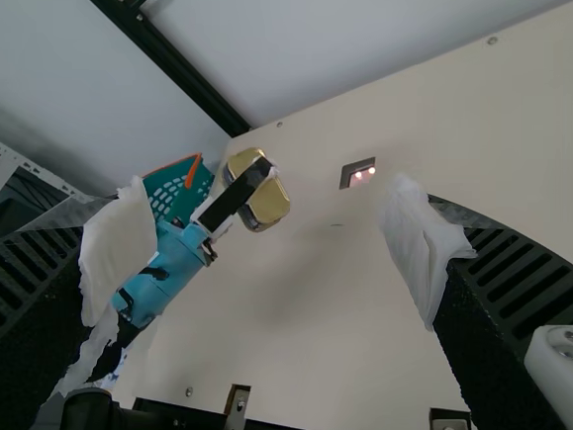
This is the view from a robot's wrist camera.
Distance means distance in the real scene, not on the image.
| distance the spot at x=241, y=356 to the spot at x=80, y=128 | 92.3 centimeters |
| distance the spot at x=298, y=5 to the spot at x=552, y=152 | 49.0 centimeters |
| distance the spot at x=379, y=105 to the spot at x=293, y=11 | 23.6 centimeters |
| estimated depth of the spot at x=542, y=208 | 42.5 centimeters |
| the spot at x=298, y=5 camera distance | 69.3 centimeters |
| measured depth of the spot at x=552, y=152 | 45.0 centimeters |
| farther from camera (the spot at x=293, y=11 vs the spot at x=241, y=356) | the spot at x=293, y=11 |
